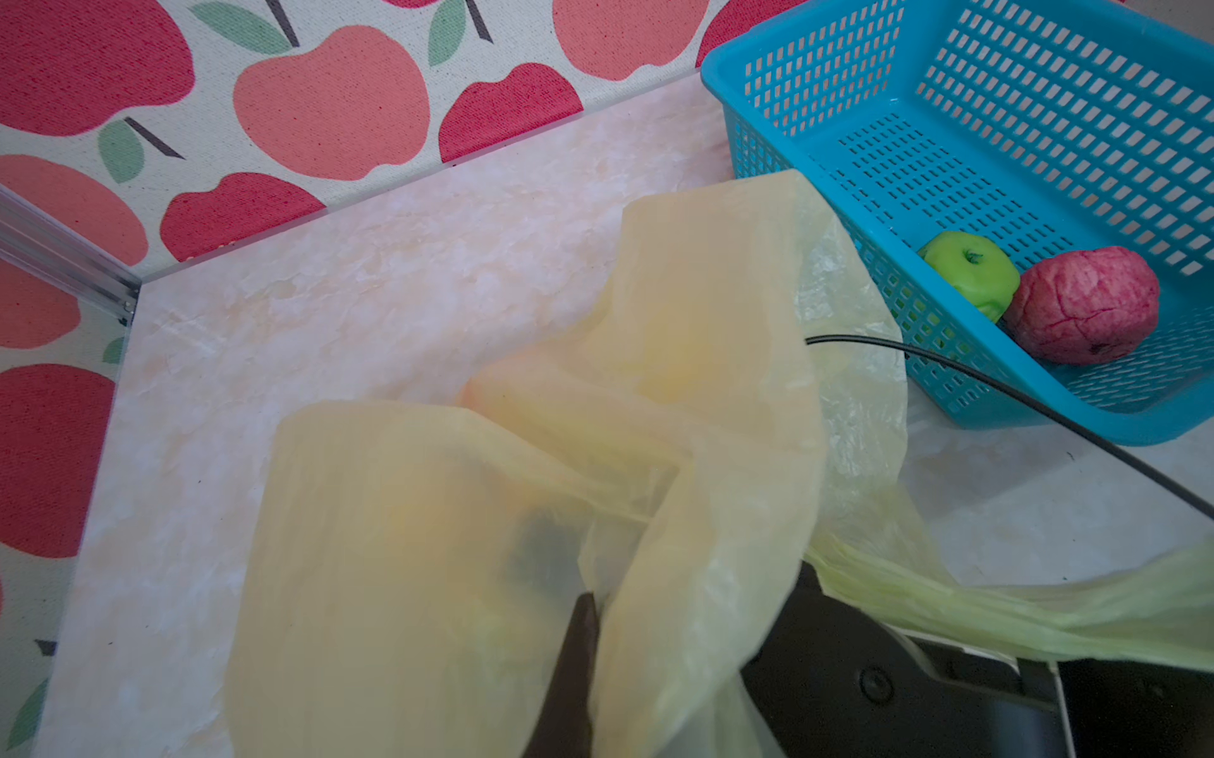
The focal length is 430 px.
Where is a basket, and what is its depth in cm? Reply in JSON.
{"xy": [1001, 119], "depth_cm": 36.2}
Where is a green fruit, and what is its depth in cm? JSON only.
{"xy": [967, 259], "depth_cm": 27.4}
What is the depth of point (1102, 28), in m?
0.296
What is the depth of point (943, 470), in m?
0.284
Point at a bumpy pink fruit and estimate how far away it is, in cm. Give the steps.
Location: (1081, 314)
Endpoints: (1076, 251), (1088, 364)
Apparent size = √((1088 − 1076)² + (364 − 251)²) = 114 px
True size ≈ 6.6 cm
Distance = focal length × true size ÷ apparent size = 430 × 6.6 ÷ 114 = 24.9 cm
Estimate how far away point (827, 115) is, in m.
0.417
